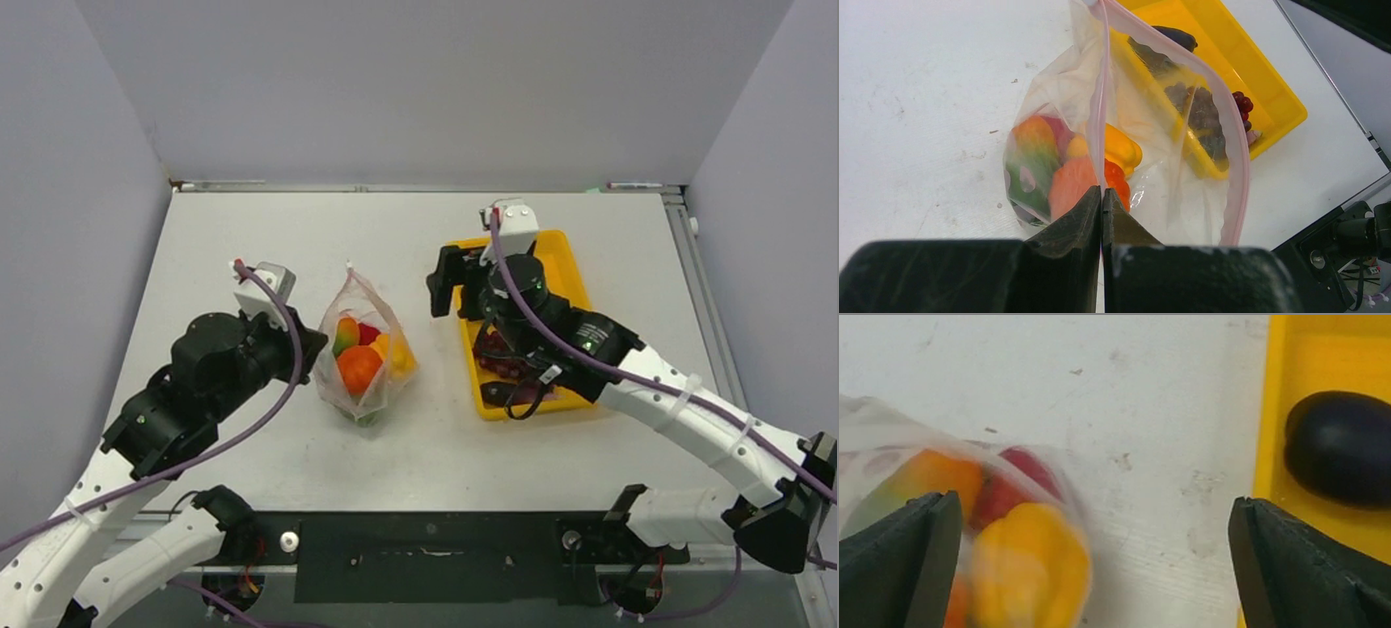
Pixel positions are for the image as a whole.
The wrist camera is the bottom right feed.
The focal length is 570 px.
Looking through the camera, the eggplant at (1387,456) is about thirty-six centimetres away.
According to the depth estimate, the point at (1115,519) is forty-six centimetres from the camera.
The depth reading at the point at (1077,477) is forty-seven centimetres.
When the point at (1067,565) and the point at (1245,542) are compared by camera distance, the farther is the point at (1067,565).
